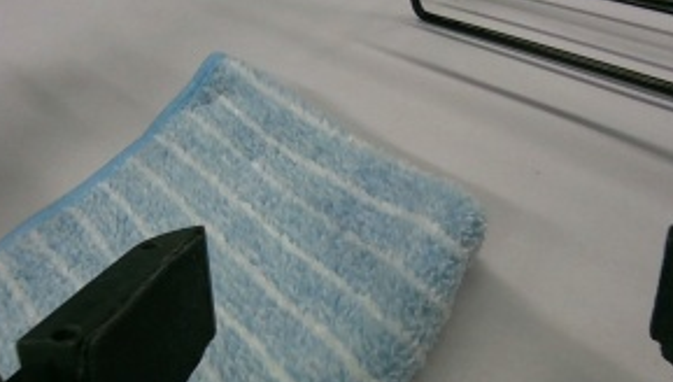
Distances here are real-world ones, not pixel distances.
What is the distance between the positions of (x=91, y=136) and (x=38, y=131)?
1.58 inches

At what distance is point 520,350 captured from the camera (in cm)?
13.2

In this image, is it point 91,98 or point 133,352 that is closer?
point 133,352

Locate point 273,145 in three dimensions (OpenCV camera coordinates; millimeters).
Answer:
(-23, -17, 198)

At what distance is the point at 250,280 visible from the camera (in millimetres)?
167

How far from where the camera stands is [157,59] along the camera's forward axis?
0.292 m

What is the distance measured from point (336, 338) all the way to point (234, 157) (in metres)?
0.091

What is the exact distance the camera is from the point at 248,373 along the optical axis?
0.482ft

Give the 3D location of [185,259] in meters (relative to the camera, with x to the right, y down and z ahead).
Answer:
(-0.025, 0.012, 0.086)

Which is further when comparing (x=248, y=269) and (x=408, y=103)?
(x=408, y=103)

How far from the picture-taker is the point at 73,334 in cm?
6.5

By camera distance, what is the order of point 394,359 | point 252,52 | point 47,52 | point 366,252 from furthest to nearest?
1. point 47,52
2. point 252,52
3. point 366,252
4. point 394,359

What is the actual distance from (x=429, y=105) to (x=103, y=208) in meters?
0.136

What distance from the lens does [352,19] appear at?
25.8 centimetres

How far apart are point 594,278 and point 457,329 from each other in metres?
0.042

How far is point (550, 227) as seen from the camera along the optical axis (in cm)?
15.2

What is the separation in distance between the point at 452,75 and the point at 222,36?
0.139 m

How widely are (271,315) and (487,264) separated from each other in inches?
2.69

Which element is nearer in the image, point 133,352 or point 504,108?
point 133,352

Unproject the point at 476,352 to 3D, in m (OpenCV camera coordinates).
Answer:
(0.039, 0.045, 0.136)

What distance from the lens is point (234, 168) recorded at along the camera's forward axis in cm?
20.0

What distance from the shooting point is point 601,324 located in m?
0.129

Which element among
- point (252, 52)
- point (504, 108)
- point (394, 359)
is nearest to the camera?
point (394, 359)
